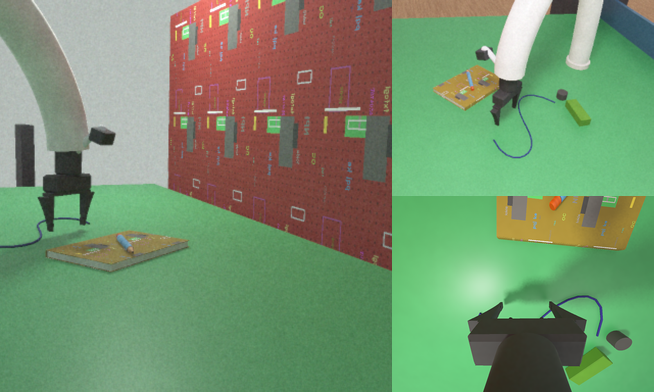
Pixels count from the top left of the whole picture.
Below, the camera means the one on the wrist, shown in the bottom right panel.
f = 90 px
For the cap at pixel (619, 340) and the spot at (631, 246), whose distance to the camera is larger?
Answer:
The cap at pixel (619, 340)
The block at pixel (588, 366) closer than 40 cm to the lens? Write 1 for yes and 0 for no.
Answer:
1
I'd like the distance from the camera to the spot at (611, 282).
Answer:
~17.1 cm
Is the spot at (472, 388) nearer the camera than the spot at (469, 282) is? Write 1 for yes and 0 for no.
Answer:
0
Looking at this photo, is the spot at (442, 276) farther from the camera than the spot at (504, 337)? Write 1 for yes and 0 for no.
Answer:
1
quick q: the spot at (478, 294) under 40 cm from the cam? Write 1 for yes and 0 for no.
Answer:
1
